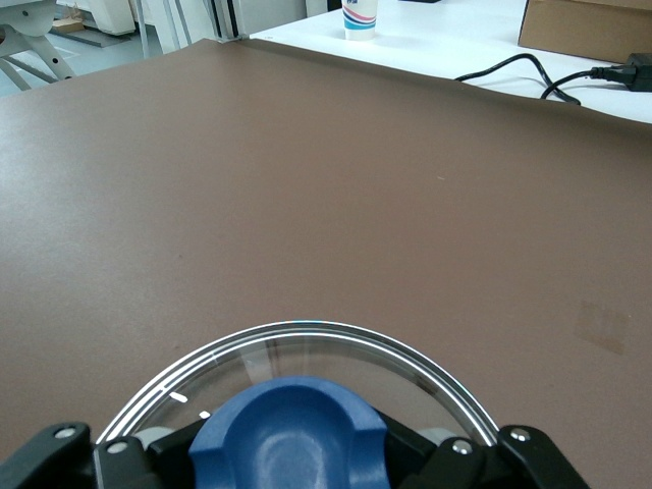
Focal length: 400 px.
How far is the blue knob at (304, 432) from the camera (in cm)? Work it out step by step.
True size ~ 5.4 cm
Edges: (199, 432), (386, 432)
Size in the image = 386 - 199 = 187 px
Depth = focal length * true size / size in the image = 400 * 5.4 / 187 = 11.6 cm
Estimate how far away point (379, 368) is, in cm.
19.4
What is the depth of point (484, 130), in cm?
38.3
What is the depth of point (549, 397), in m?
0.181
